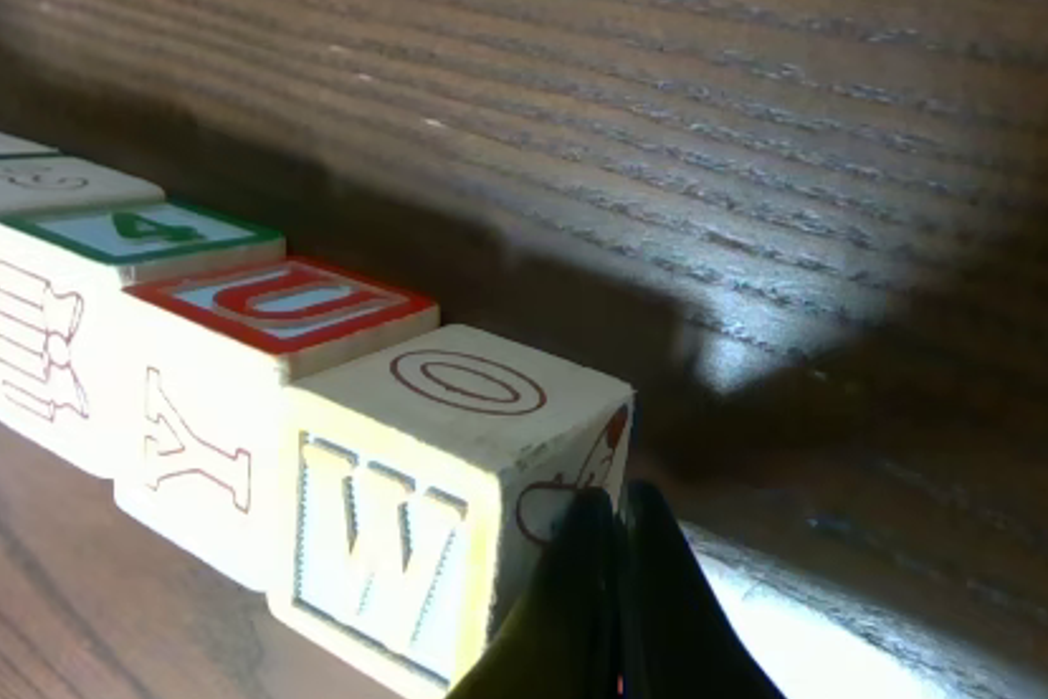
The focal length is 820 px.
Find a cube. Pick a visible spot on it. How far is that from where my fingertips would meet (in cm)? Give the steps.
Where the fingertips would meet: pixel (593, 554), depth: about 9.5 cm
Cube: pixel (446, 436), depth: about 8.3 cm
Ahead = object depth - fingertip depth = 8.3 - 9.5 = -1.2 cm
Right of the fingertips: about -1.5 cm
Down from the fingertips: about -1.6 cm
Distance = sqrt(ahead^2 + right^2 + down^2) = sqrt((-1.2)^2 + (-1.5)^2 + (-1.6)^2) = 2.5 cm
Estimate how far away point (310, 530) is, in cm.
8.9
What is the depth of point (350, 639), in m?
0.09
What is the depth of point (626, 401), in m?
0.10
